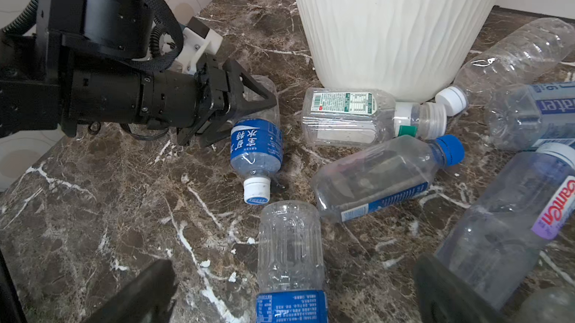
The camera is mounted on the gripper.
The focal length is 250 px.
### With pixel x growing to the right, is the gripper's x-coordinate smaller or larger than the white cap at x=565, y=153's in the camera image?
smaller

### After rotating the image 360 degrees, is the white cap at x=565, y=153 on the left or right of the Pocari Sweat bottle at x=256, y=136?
right

